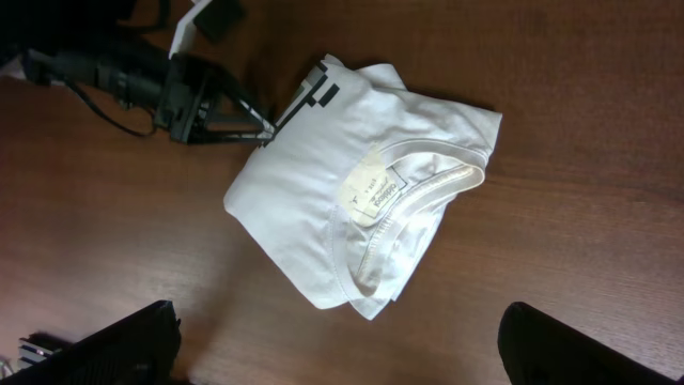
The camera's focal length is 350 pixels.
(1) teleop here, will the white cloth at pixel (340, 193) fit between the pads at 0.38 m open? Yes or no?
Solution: Yes.
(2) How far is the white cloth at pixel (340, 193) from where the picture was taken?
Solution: Maybe 352 mm.
